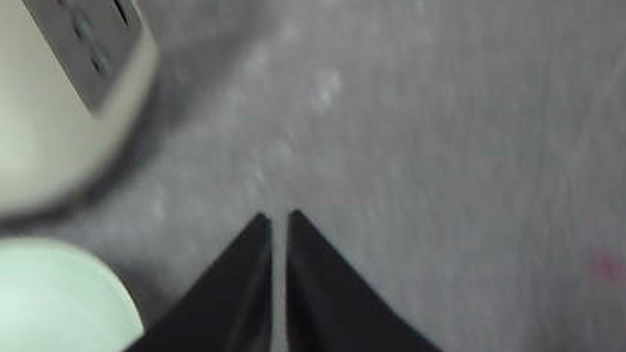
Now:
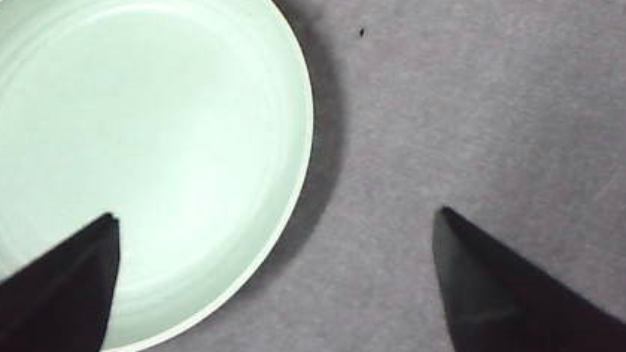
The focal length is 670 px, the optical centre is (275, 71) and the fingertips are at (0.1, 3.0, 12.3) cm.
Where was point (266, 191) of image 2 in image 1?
out of view
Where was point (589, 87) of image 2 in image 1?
[456, 244]
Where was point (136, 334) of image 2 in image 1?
out of view
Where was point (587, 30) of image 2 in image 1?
[434, 194]
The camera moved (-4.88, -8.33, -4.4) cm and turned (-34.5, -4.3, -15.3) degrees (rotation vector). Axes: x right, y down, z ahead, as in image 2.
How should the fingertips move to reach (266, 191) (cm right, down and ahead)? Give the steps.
Match in image 1: out of view, so can't triangulate
Depth ≈ 30.9 cm
Right of the camera = (x - centre x) * depth / focal length = (266 - 275) * 30.9 / 670 = -0.4 cm
Down from the camera = (y - centre y) * depth / focal length = (191 - 71) * 30.9 / 670 = 5.5 cm
Offset = (right, down, depth) - fingertips = (-0.4, 5.5, 30.9) - (0.1, 3.0, 12.3) = (-0.5, 2.5, 18.6) cm
Between the fingers? no
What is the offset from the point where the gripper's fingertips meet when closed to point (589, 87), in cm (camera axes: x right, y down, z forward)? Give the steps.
Match in image 1: (456, 244)
Lens distortion: small
Without the rotation = (456, 244) rotated by (34.5, 4.3, 15.3) degrees = (516, -117)
Shift in y = -117 - 87 = -204 px
Pixels from centre = -117 - 71 = -188 px
Depth = (focal length * move down - pixels from centre * move ahead) / shift = (670 * (-8.33) - (-188) * (-4.4)) / (-204) = (-5581.1 - 827.2) / (-204) = -6408.3 / (-204) = 31.4 cm
Right of the camera = (x - centre x) * depth / focal length = (589 - 275) * 31.4 / 670 = 14.7 cm
Down from the camera = (y - centre y) * depth / focal length = (87 - 71) * 31.4 / 670 = 0.7 cm
Offset = (right, down, depth) - fingertips = (14.7, 0.7, 31.4) - (0.1, 3.0, 12.3) = (14.6, -2.3, 19.1) cm
Between the fingers? no
